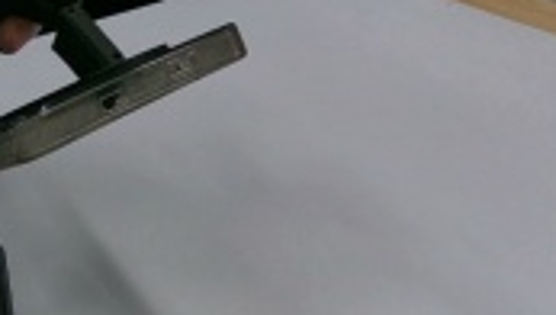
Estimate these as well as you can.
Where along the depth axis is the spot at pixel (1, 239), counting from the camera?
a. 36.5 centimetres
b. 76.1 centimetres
a
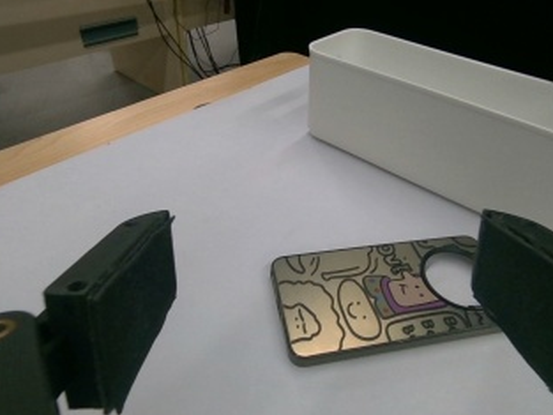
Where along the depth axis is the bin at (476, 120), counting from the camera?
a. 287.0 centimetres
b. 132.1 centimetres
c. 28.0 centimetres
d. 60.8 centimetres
c
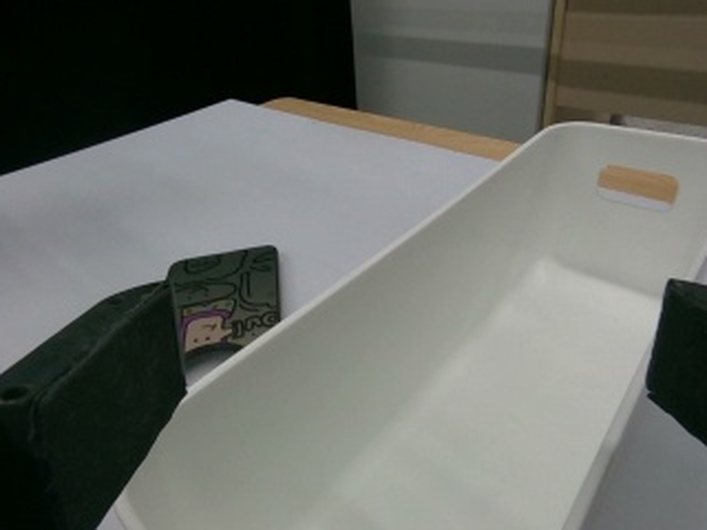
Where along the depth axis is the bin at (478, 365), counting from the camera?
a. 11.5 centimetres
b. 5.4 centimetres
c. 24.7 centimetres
c
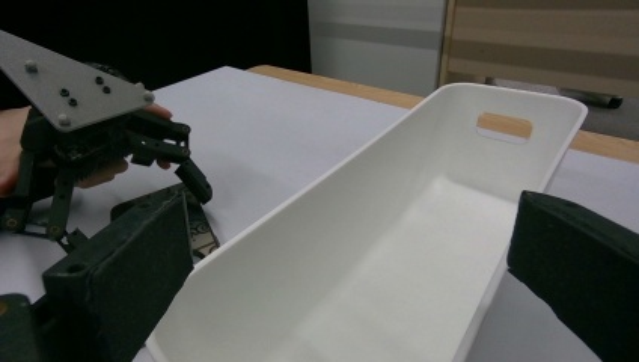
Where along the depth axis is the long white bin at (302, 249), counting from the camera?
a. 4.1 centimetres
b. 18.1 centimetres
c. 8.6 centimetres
b
